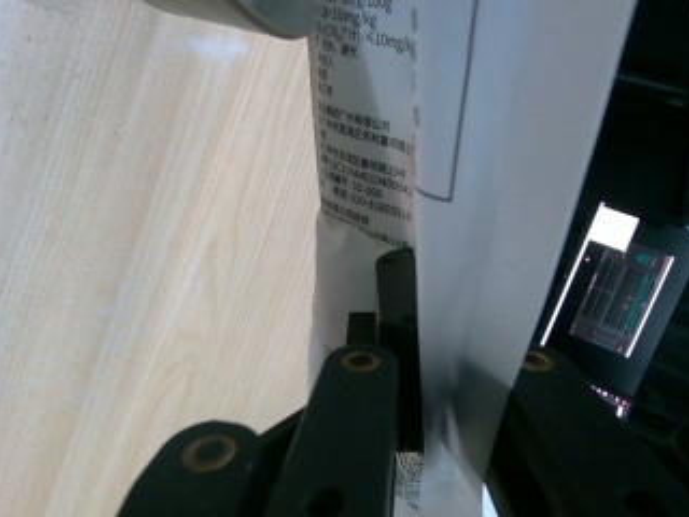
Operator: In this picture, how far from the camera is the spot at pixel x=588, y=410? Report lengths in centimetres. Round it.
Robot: It's 6 centimetres away.
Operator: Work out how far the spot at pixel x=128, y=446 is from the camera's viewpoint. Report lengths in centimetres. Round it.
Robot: 28 centimetres, roughly.
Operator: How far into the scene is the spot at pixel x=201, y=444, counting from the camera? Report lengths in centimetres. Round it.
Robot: Roughly 6 centimetres.
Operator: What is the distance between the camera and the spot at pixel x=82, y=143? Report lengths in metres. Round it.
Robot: 0.19 metres or so.
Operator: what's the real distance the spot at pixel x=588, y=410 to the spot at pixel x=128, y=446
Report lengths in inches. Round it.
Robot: 11 inches
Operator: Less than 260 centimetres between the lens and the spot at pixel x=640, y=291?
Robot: Yes
